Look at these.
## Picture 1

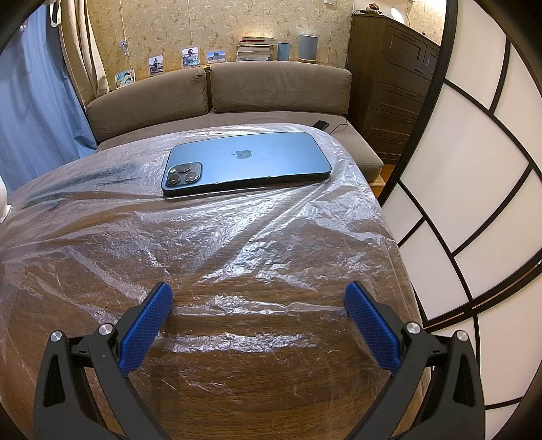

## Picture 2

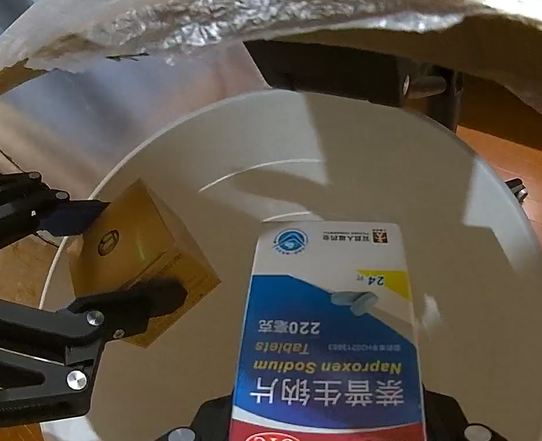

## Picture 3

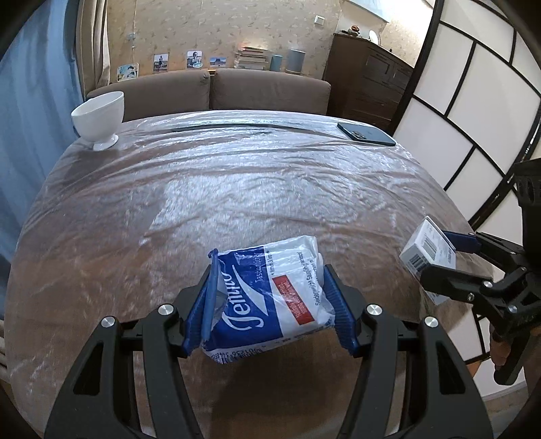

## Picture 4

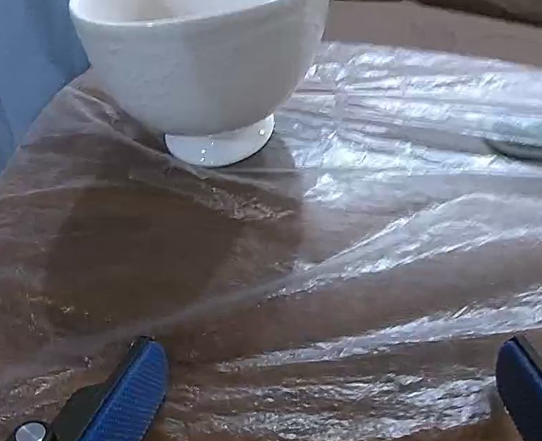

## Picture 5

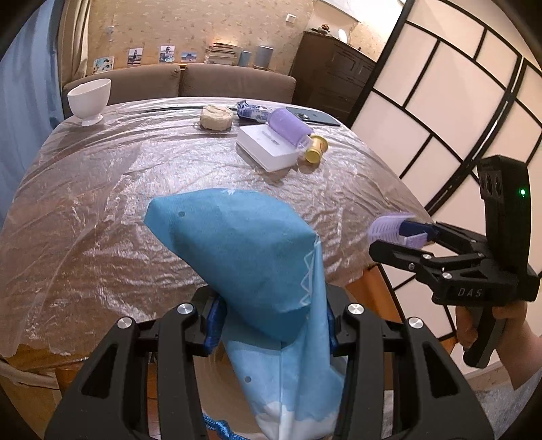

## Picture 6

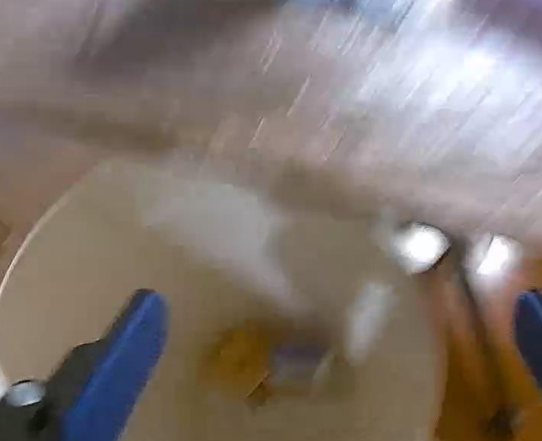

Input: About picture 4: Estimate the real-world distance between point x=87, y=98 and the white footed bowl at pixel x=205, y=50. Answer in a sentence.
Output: I get 0.123 metres.
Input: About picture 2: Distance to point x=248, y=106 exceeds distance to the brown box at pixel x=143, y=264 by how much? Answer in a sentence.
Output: It's 0.067 metres farther away.
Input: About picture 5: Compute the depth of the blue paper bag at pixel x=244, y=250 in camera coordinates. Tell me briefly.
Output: Looks like 0.074 metres.
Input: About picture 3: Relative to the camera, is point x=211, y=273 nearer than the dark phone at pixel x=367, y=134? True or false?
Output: true
